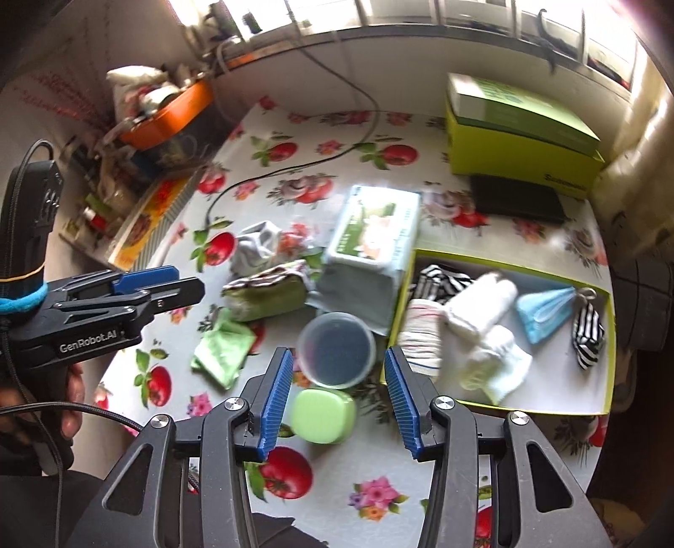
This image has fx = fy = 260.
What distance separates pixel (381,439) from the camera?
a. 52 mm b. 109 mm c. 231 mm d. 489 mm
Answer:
c. 231 mm
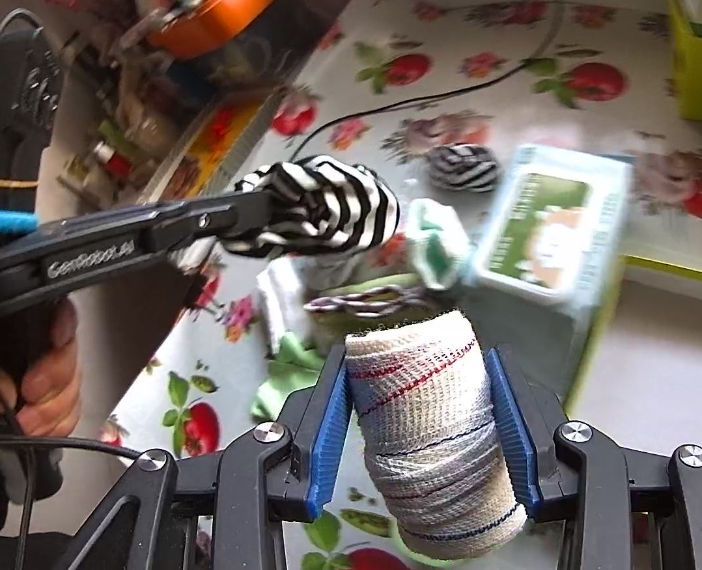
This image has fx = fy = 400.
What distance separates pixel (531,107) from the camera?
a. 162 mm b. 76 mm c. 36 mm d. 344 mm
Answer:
d. 344 mm
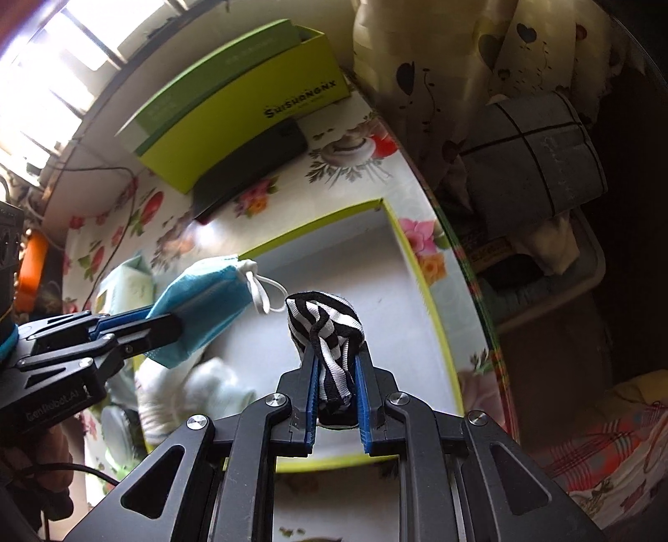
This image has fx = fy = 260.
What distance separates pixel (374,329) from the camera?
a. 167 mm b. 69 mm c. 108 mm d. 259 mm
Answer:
a. 167 mm
